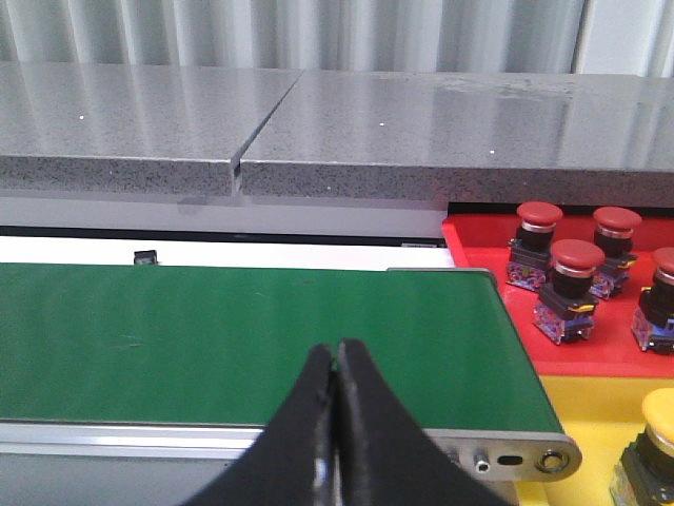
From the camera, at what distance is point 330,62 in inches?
43.43

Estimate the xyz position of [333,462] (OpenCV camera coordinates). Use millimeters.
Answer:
(0, 34, 79)

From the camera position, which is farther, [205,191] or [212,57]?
[212,57]

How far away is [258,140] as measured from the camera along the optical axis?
583mm

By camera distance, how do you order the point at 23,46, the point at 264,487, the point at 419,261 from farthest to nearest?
the point at 23,46 → the point at 419,261 → the point at 264,487

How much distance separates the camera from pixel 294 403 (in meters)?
0.086

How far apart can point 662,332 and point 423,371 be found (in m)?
0.222

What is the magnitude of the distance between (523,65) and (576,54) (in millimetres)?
99

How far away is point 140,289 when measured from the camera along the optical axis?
1.149 ft

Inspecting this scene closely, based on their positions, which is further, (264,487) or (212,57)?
(212,57)

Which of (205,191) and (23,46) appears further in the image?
(23,46)

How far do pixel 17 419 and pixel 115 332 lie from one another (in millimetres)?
70

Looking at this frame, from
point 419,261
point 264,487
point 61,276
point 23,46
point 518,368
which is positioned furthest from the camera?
point 23,46

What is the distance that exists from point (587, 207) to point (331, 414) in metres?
0.513

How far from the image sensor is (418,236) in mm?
563

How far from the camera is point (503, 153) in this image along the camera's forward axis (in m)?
0.544

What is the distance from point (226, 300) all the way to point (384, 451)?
11.00 inches

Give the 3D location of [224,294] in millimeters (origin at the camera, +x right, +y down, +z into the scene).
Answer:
(-73, 36, 346)

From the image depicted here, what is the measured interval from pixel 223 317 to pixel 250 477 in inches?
10.41

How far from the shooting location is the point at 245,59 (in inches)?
42.19

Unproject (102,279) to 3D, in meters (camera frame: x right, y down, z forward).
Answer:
(-0.159, 0.027, 0.360)

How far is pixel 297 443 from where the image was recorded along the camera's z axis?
0.074 m

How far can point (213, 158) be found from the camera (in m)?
0.520
